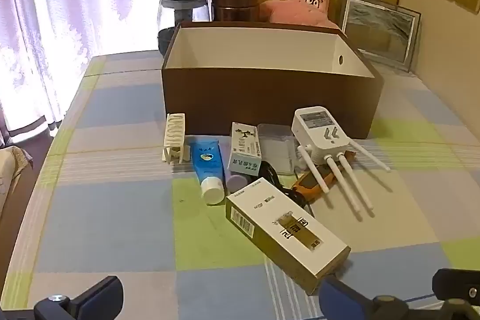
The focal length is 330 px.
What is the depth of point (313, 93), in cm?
46.4
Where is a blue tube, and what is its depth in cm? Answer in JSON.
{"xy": [206, 167], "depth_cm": 44.0}
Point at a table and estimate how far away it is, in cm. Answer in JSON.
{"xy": [125, 238], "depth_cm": 38.2}
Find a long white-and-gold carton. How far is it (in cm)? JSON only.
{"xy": [286, 229], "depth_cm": 35.2}
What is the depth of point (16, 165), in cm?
96.7
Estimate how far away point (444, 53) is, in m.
0.61
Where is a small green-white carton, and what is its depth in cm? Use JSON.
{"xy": [245, 150], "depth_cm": 41.0}
